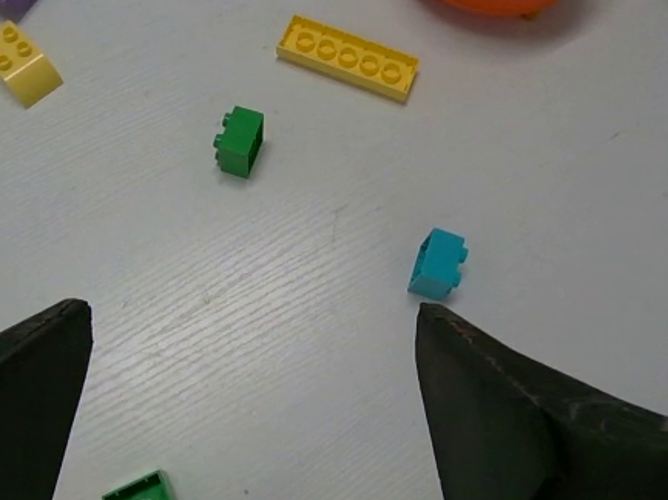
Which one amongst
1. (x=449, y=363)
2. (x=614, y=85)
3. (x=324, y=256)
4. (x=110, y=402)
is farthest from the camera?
(x=614, y=85)

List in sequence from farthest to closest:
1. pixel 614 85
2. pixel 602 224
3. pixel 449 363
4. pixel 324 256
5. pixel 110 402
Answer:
1. pixel 614 85
2. pixel 602 224
3. pixel 324 256
4. pixel 110 402
5. pixel 449 363

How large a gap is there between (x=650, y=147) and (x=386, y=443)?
27.6cm

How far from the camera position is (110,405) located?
0.333 m

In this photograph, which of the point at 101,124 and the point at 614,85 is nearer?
the point at 101,124

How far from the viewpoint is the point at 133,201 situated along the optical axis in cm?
37.6

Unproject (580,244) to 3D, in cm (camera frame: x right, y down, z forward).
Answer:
(15.7, -0.3, 40.5)

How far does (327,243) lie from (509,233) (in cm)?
11.8

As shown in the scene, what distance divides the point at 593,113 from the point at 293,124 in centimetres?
21.1

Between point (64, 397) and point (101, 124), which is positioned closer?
point (64, 397)

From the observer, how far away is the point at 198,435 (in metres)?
0.334

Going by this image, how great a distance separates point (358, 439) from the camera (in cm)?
34.5

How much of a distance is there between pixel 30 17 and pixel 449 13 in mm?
308

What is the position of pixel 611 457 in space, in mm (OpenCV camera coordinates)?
(29, 22, 66)

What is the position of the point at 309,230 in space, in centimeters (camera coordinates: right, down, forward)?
(-1.6, -1.2, 38.5)

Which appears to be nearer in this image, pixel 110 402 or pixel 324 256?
pixel 110 402

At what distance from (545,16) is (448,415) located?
16.71 inches

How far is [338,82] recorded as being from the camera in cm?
42.6

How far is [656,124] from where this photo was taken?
0.445m

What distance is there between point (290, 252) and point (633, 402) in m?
0.221

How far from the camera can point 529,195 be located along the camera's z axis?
413 millimetres

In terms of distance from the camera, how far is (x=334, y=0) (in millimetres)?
450

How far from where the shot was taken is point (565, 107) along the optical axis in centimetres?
44.1
